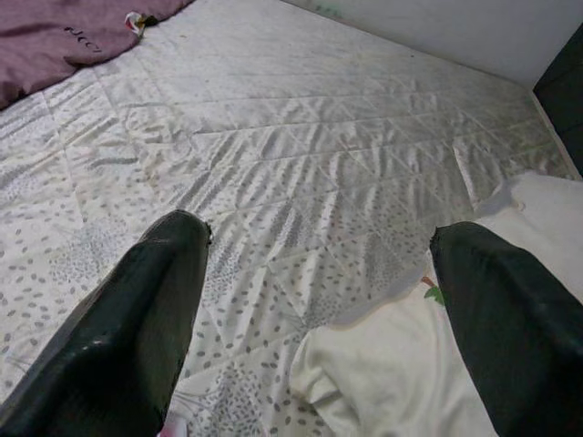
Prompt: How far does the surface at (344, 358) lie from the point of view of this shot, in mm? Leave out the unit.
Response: 353

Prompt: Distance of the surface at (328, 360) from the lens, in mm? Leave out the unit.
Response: 366

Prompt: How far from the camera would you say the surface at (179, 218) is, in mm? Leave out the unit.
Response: 89

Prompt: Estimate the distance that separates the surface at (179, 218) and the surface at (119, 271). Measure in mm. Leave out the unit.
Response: 24

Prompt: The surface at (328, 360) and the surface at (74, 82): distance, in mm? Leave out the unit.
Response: 652

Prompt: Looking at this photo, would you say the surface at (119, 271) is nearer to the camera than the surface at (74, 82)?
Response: Yes

